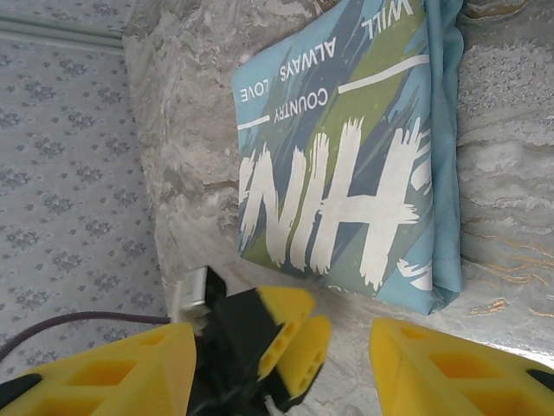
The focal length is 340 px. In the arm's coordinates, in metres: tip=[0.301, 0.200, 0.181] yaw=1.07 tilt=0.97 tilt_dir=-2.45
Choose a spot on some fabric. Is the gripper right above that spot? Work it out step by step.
Fabric: pixel (347, 104)
Going straight down, the gripper lands at: (514, 244)
Offset right in the image ≈ -0.091 m
Offset up in the image ≈ 0.087 m
Image right, in the arm's axes = (cos(yaw), sin(yaw)) = (cos(1.07), sin(1.07)) = (0.480, 0.877)
Image up, in the arm's axes = (-sin(yaw), cos(yaw)) = (-0.877, 0.480)
Move = offset right · image right + offset up · image up = -0.091 · (0.480, 0.877) + 0.087 · (-0.877, 0.480) = (-0.120, -0.038) m
Goal = tip + move = (0.301, 0.200) + (-0.120, -0.038) = (0.181, 0.162) m
Distance to move = √((-0.120)² + (-0.038)²) = 0.126 m
Lined up (within 0.02 m)? 0.126 ≥ 0.02, so no
